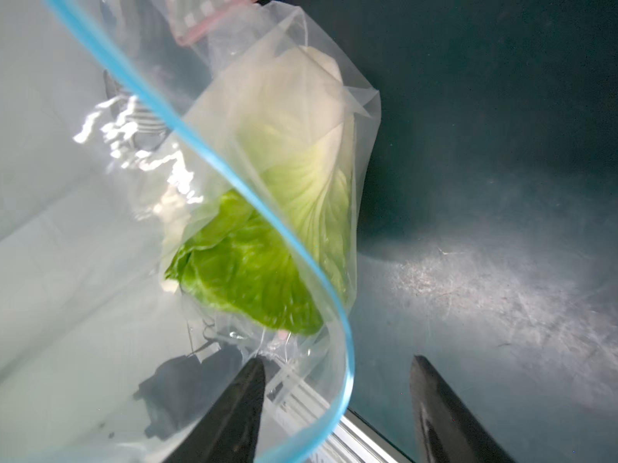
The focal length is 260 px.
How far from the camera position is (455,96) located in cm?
15.6

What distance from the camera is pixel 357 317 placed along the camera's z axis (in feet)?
0.851

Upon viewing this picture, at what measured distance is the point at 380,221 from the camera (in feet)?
0.710

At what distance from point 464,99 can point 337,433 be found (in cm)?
36.5

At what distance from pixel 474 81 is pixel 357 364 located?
0.258 meters

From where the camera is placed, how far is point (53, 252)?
533mm

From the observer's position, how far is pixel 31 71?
1.521 feet

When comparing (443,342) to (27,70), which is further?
(27,70)

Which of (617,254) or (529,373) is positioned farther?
(529,373)

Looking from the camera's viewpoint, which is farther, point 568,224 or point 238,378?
point 568,224

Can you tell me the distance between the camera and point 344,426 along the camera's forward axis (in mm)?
317

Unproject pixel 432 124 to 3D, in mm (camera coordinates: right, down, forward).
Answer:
(84, -69, 170)

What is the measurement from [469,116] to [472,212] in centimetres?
5.7

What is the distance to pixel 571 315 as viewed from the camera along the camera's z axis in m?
0.136

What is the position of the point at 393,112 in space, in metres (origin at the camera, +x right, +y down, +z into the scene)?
(0.063, -0.083, 0.188)

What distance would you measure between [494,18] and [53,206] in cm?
68.8

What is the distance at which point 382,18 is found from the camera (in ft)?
0.585
